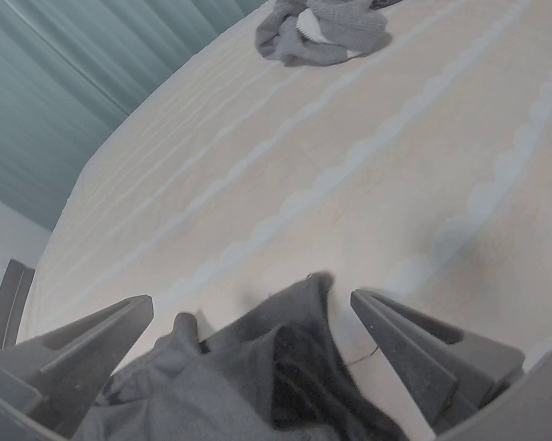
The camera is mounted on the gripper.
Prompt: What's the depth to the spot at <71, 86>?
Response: 83.3 centimetres

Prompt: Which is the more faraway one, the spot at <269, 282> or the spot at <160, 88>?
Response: the spot at <160, 88>

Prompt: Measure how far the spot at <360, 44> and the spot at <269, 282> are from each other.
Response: 23.5 centimetres

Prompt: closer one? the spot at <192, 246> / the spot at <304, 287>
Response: the spot at <304, 287>

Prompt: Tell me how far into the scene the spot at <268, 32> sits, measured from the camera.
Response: 26.9 centimetres

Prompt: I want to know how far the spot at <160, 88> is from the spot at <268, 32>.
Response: 79.1 centimetres

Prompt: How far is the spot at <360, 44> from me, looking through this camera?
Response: 17.3 centimetres

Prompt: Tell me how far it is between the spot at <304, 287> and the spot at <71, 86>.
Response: 169.3 centimetres

